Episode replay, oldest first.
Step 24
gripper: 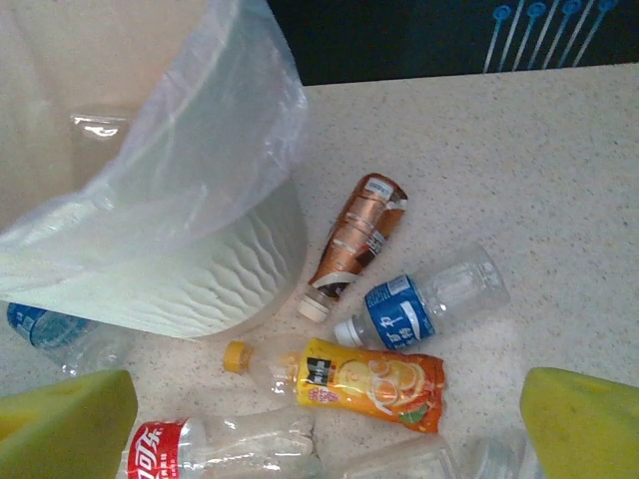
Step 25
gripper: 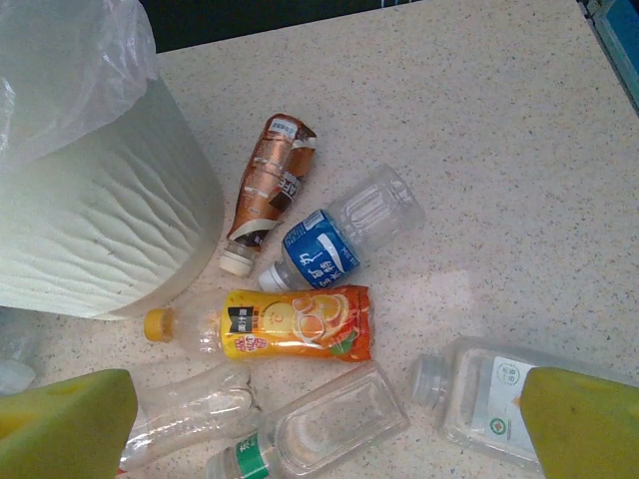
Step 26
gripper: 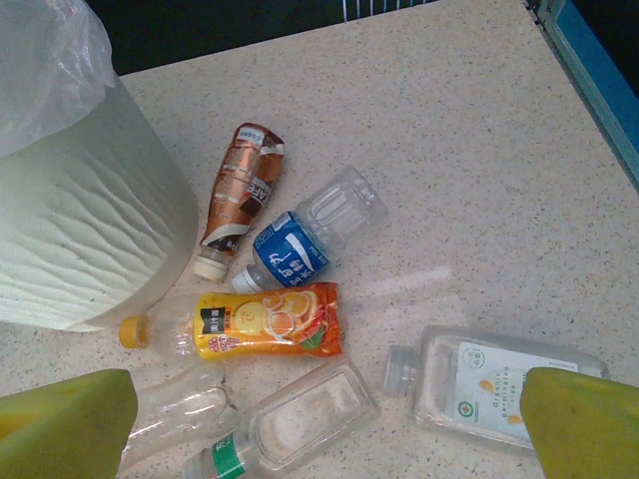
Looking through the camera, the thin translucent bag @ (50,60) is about 7.3 inches away.
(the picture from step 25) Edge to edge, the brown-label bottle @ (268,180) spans 1.9 inches.
